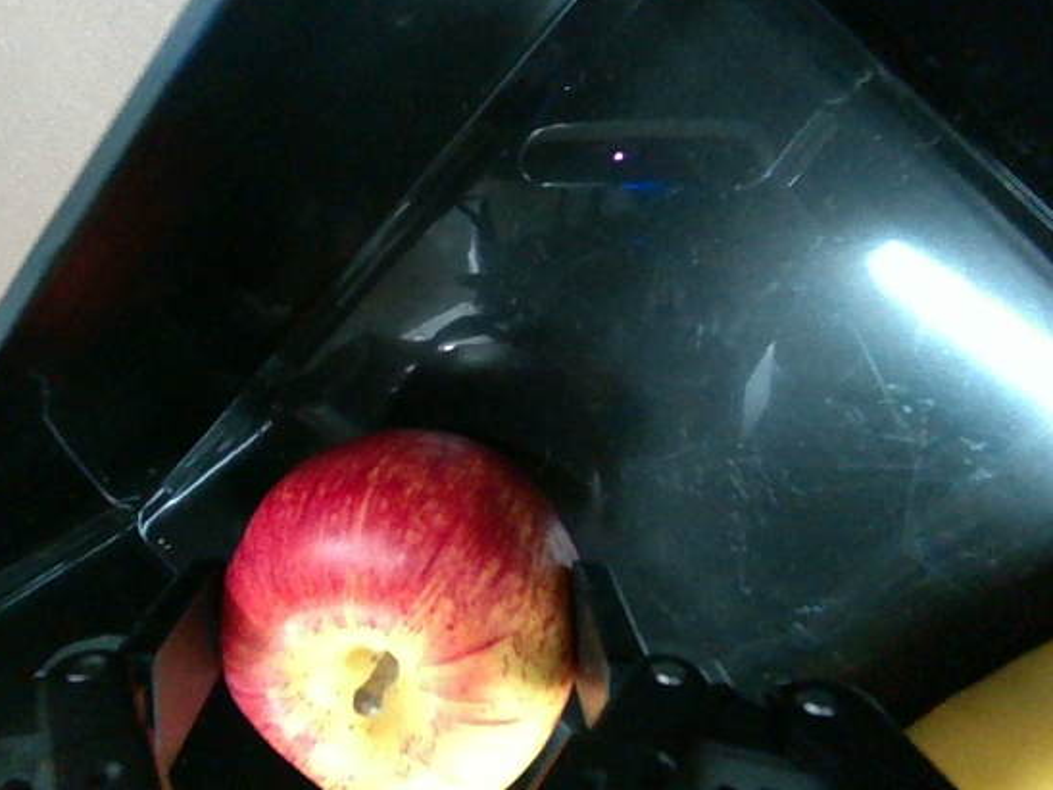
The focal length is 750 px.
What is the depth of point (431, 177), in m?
0.174
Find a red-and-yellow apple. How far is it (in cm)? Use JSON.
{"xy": [402, 569], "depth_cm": 12.5}
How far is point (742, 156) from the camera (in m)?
0.157
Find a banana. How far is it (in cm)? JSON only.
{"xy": [1000, 739], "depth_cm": 14.9}
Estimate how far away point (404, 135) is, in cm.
14.6
